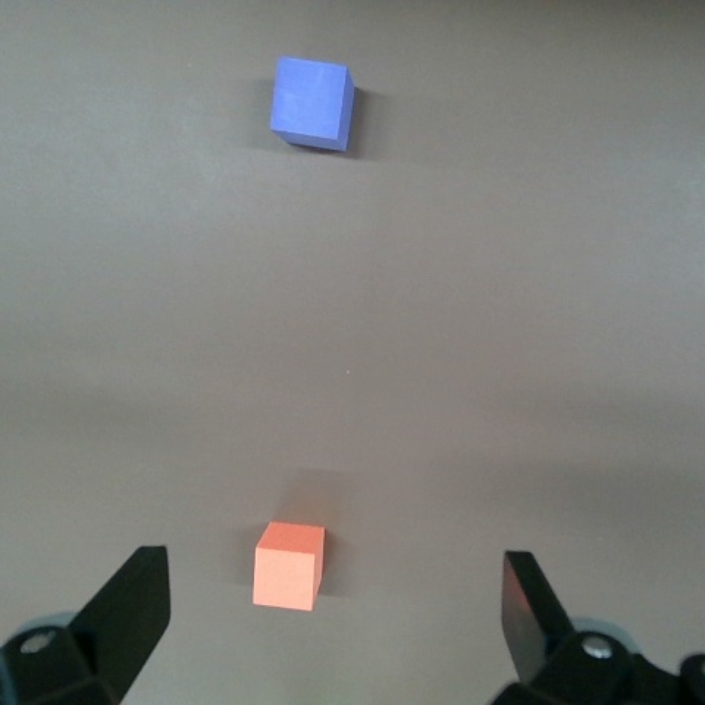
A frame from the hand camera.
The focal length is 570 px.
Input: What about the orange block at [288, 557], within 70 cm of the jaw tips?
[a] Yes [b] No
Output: a
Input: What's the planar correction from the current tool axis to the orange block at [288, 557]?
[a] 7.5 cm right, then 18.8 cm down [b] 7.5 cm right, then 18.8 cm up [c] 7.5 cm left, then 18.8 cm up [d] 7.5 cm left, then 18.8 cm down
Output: d
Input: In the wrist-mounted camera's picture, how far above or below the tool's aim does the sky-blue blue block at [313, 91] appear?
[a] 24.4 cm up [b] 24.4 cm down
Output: a
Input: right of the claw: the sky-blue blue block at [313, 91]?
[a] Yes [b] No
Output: b
